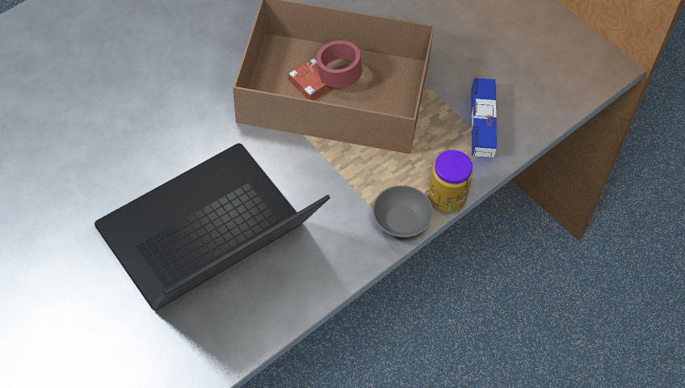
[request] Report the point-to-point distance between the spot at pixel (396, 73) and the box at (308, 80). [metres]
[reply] 0.20 meters
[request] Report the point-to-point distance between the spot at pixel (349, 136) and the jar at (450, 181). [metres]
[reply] 0.27 meters
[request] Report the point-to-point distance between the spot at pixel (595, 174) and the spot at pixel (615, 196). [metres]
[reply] 0.36 meters
